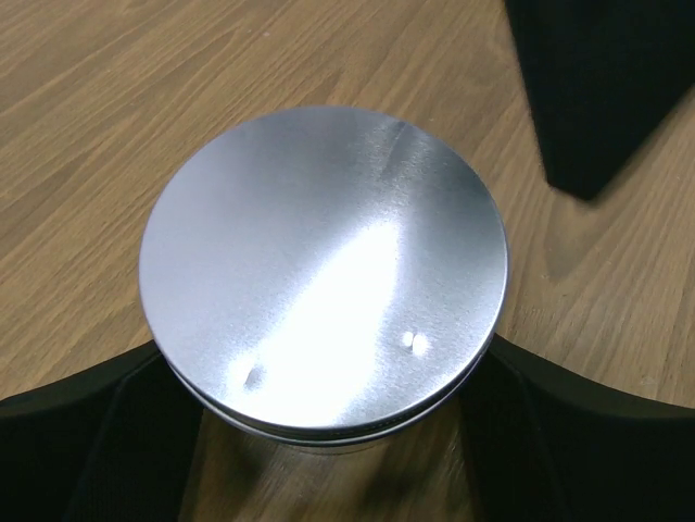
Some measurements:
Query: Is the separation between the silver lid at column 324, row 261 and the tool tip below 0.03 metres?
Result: no
